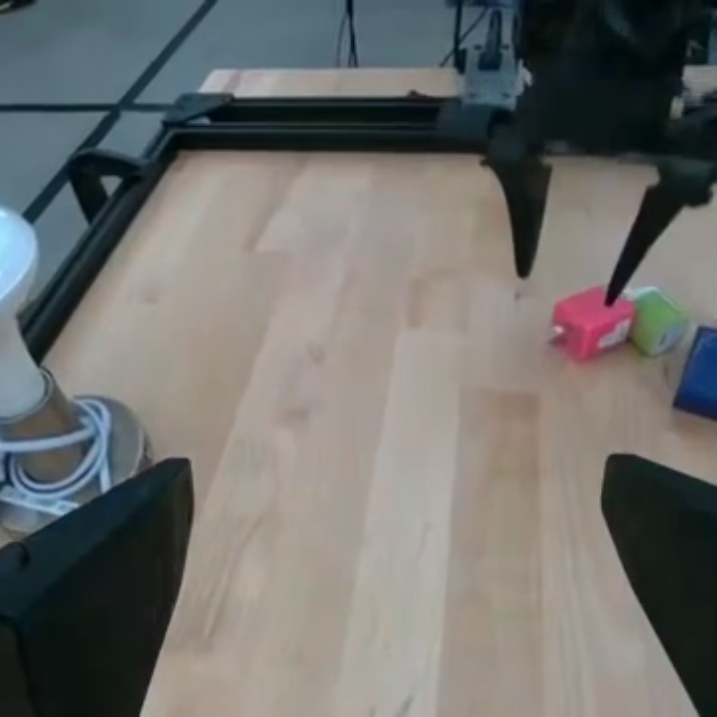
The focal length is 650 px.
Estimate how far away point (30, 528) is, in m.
0.361
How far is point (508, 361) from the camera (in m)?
0.426
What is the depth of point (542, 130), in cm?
30.7
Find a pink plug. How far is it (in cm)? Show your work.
Position in the image: (590, 325)
Edge pixels: (551, 339), (631, 303)
Size in the image = sqrt((631 - 551)^2 + (339 - 303)^2) = 88 px
Real size: about 5.4 cm
Depth = focal length * real size / size in the image = 650 * 5.4 / 88 = 39.9 cm
